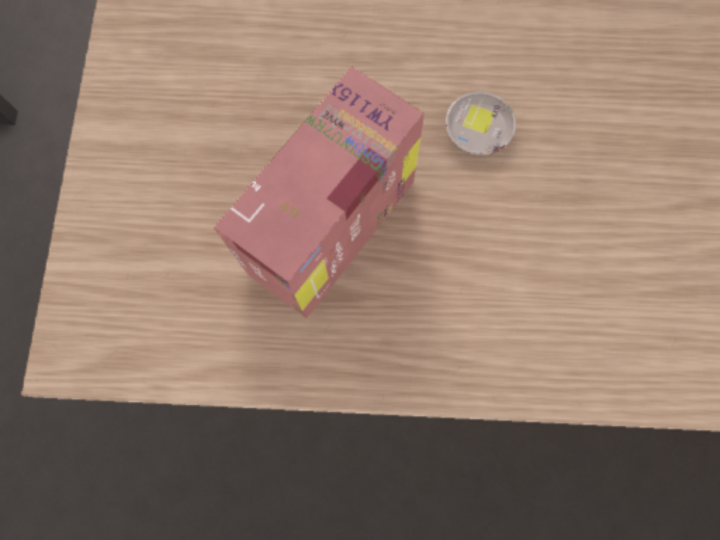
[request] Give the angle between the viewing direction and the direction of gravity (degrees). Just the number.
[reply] 16
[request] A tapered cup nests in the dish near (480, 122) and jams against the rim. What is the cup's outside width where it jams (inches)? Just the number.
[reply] 2.8
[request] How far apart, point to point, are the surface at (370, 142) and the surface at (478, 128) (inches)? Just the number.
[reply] 8.0
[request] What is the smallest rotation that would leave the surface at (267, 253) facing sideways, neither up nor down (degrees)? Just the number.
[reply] 89
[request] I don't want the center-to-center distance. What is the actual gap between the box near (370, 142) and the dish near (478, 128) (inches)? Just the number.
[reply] 2.3
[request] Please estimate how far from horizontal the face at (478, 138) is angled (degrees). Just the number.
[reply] 0
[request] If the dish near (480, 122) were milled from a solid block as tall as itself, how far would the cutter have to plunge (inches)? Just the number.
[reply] 0.4
